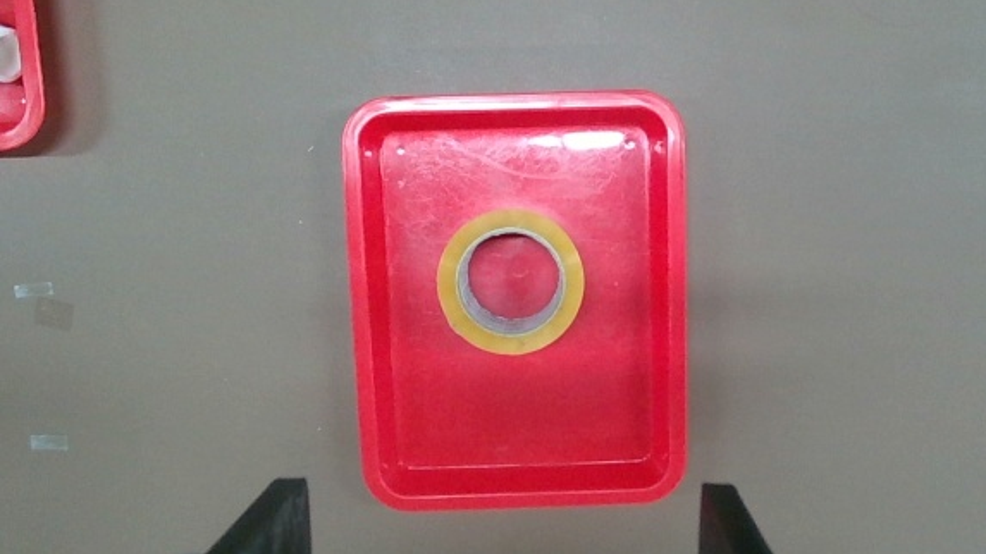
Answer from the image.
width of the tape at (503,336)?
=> Roughly 10.9 centimetres.
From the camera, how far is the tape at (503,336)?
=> Roughly 50.5 centimetres.
